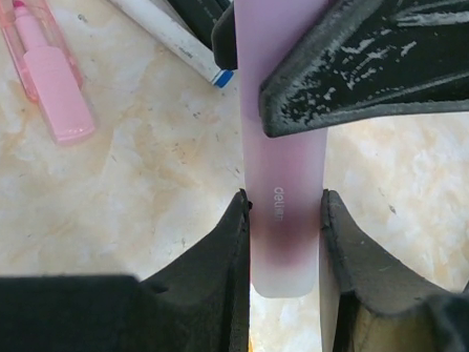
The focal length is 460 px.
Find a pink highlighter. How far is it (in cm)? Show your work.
Pixel: (48, 74)
Edges: (11, 54), (61, 35)
Apparent span = √((61 - 11)² + (54 - 35)²) = 53 px
True span ≈ 2.7 cm
Distance = focal length × true span / apparent span = 460 × 2.7 / 53 = 23.4 cm
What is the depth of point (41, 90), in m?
0.220
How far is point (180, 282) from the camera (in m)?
0.077
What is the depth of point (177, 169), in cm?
25.6
